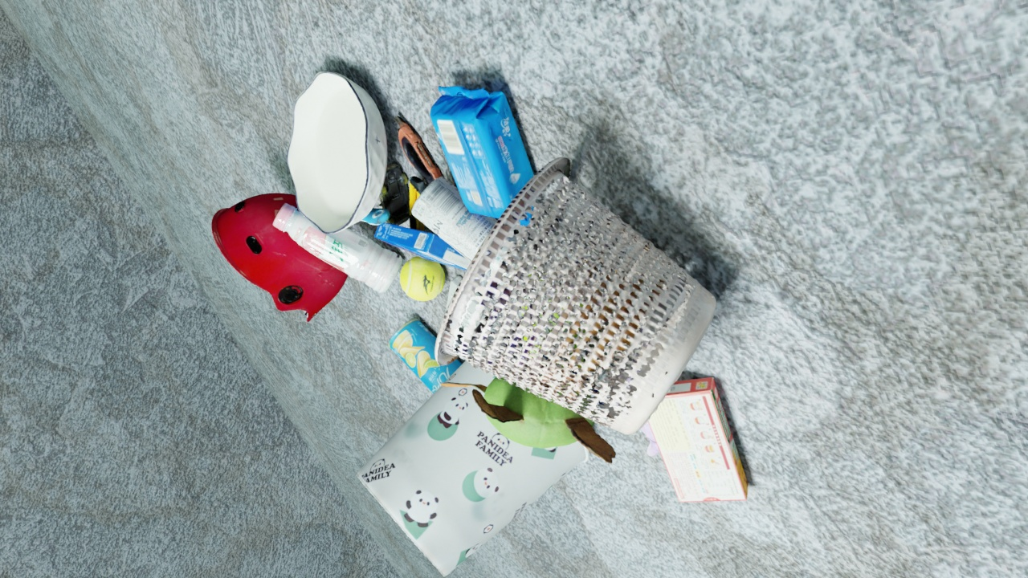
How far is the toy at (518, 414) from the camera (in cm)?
80.4
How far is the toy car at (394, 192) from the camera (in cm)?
100.6
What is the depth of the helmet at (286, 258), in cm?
121.2
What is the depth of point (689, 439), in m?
0.780
